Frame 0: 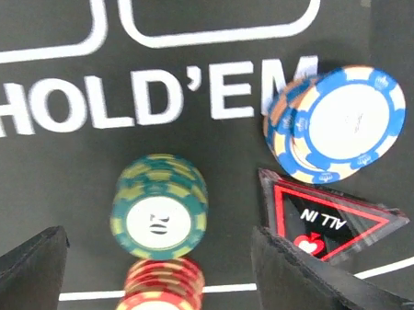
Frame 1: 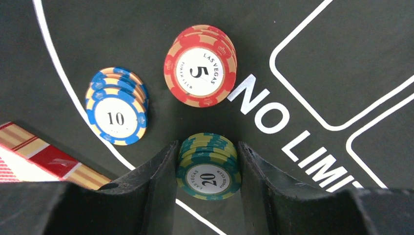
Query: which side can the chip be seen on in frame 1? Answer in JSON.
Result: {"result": "left"}
